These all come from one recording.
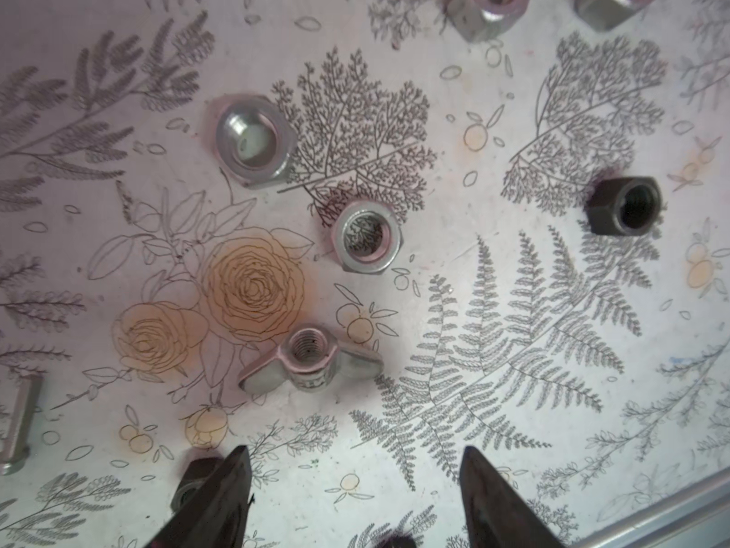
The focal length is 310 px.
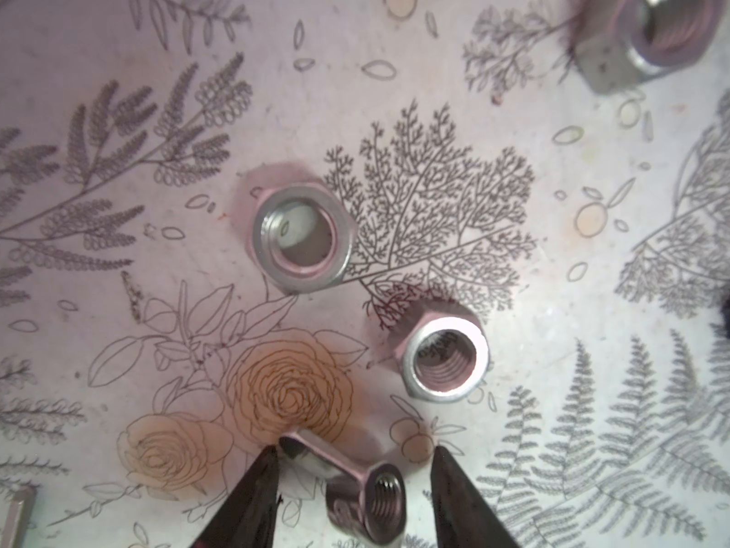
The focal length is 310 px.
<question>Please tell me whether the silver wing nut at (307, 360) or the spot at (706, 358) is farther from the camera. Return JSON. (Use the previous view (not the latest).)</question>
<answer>{"result": "spot at (706, 358)"}</answer>
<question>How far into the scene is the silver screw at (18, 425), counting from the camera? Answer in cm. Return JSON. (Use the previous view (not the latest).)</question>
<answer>{"result_cm": 10.8}</answer>
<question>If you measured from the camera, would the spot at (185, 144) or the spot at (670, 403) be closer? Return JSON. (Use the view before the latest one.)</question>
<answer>{"result": "spot at (185, 144)"}</answer>
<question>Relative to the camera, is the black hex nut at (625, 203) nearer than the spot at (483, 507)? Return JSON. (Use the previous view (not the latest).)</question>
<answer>{"result": false}</answer>
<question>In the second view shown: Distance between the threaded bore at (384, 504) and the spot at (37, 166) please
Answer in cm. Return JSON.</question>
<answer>{"result_cm": 12.1}</answer>
